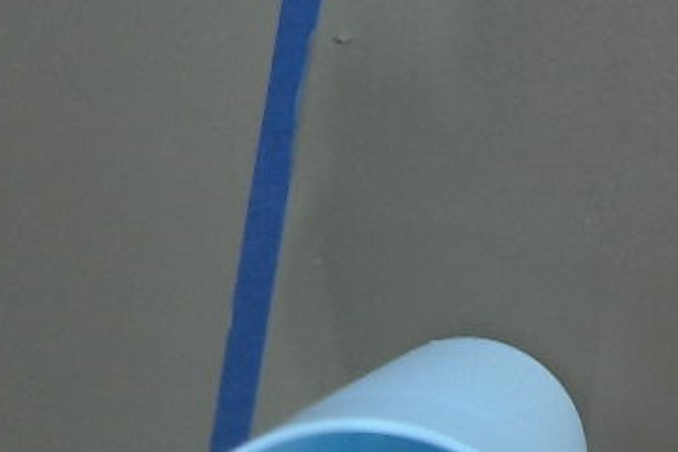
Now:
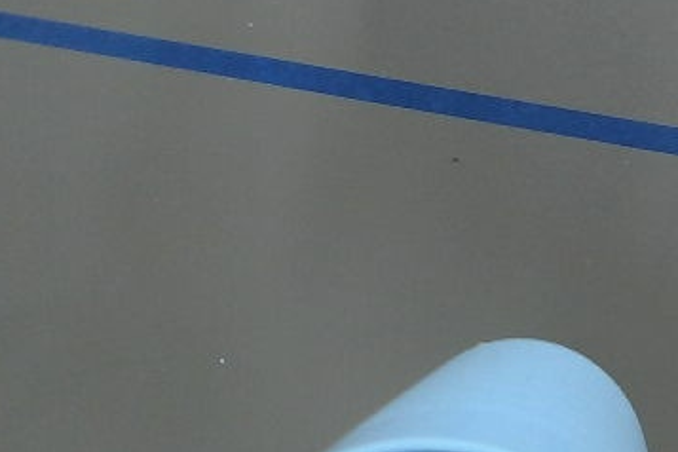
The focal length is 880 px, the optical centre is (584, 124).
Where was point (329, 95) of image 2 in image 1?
out of view
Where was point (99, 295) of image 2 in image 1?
out of view
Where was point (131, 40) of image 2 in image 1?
out of view
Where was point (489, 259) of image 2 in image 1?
out of view
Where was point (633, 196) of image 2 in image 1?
out of view
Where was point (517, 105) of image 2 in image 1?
out of view
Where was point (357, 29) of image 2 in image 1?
out of view
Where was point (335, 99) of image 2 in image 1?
out of view
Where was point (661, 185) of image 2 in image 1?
out of view
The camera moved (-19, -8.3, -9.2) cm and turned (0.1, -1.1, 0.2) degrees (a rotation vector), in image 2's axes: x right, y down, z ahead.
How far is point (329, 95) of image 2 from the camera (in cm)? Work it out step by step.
In image 1: out of view, so can't triangulate
Depth by eye ≈ 33.3 cm
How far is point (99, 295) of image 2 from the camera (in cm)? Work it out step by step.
In image 1: out of view, so can't triangulate
Depth by eye ≈ 34.4 cm
